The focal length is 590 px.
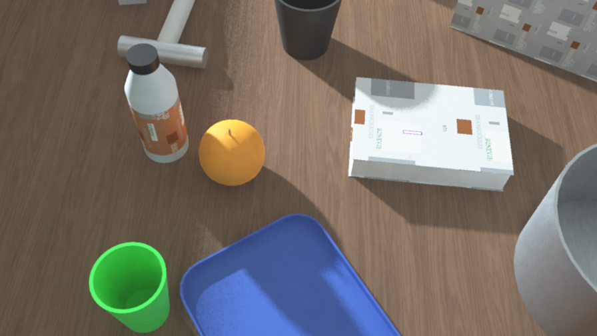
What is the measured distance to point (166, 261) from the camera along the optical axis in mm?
607

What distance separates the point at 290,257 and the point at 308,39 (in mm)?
279

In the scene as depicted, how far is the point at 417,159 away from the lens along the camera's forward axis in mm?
643

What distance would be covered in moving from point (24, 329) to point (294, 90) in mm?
402

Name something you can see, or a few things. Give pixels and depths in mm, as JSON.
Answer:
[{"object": "hammer", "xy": [171, 40], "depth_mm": 749}, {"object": "book", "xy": [430, 135], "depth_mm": 662}, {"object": "cup", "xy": [132, 286], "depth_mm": 573}, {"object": "bottle", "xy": [155, 105], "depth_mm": 588}]

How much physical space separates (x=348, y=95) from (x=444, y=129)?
0.438ft

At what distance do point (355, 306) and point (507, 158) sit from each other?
23.7 cm

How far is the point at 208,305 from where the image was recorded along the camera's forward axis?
1.901ft

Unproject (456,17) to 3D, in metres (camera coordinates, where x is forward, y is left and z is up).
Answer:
(0.791, -0.214, 0.203)

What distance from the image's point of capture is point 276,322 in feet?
1.876

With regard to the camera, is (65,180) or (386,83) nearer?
(65,180)

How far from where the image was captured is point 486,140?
0.660 m

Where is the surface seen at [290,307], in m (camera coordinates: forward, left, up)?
(0.581, 0.008, -0.138)

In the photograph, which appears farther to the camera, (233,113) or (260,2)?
(260,2)

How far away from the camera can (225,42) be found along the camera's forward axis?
0.781m

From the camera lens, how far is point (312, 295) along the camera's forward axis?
58.8 cm

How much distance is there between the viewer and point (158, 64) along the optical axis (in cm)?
57.1

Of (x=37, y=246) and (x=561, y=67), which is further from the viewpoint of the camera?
(x=561, y=67)
